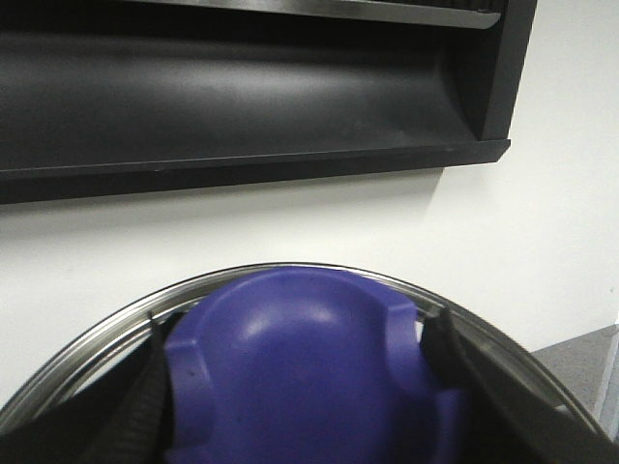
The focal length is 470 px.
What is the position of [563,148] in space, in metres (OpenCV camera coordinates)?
(0.314, -0.077, 0.593)

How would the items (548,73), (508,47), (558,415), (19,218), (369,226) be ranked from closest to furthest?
(558,415) < (19,218) < (508,47) < (369,226) < (548,73)

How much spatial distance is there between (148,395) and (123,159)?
0.882ft

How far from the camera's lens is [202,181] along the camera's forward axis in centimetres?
33.9

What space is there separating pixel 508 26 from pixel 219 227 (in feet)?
0.98

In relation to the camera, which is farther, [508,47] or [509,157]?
[509,157]

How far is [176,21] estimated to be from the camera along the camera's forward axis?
1.106ft

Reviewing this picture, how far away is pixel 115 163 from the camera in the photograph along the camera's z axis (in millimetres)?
310

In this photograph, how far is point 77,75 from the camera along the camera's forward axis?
0.31 m

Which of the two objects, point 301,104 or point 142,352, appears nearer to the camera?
point 142,352

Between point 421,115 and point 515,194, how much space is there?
0.22 m

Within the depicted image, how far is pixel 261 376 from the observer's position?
0.09 metres

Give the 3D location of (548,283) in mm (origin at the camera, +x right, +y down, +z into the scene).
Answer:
(328, 100, 657)

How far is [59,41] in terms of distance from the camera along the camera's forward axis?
30.7 cm

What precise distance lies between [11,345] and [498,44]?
18.21 inches

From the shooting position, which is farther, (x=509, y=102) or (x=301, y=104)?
(x=509, y=102)

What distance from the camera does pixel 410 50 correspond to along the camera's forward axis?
434 millimetres

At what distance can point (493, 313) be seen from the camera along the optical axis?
62.3cm

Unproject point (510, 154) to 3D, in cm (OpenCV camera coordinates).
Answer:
(23.4, -6.6, 55.8)

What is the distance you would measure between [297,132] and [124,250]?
172 millimetres

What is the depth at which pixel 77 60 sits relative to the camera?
1.026 ft

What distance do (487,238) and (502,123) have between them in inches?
7.34

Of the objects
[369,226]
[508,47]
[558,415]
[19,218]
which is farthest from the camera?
[369,226]
